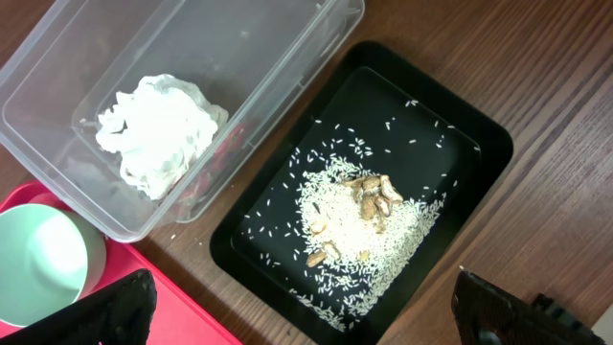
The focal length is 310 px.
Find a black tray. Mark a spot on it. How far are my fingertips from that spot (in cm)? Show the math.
Where the fingertips would meet: at (302, 286), depth ~ 9.5 cm
Black tray: at (375, 81), depth ~ 33.7 cm
Forward = object depth - fingertip depth = 33.7 - 9.5 = 24.2 cm
Right of the fingertips ~ 7.9 cm
Down from the fingertips ~ -13.2 cm
Distance = sqrt(forward**2 + right**2 + down**2) = sqrt(24.2**2 + 7.9**2 + (-13.2)**2) = 28.7 cm
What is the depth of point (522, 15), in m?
0.335
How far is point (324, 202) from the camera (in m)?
0.332
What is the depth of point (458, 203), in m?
0.320
